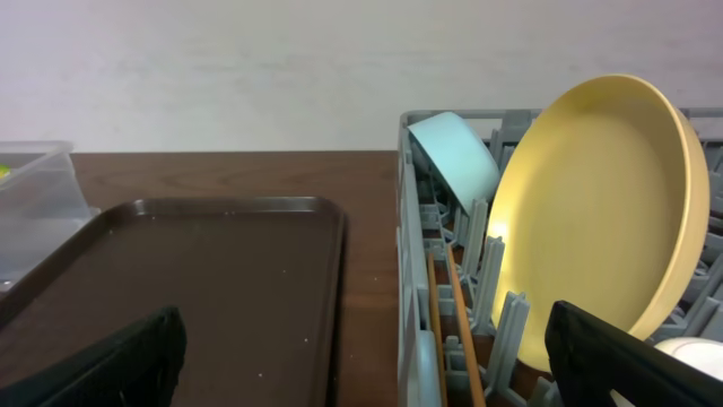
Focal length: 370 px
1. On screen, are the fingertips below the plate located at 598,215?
Yes.
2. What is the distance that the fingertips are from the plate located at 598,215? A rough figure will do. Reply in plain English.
The gap is 8 in.
